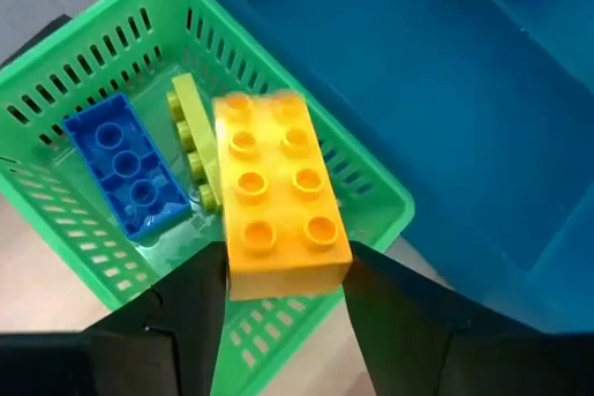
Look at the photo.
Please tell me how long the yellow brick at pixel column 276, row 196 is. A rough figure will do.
~0.06 m
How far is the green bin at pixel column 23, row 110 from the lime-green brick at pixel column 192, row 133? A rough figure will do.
~0.07 m
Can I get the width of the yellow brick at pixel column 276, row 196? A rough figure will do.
~0.03 m
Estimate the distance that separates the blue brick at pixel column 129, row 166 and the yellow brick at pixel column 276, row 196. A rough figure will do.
~0.10 m
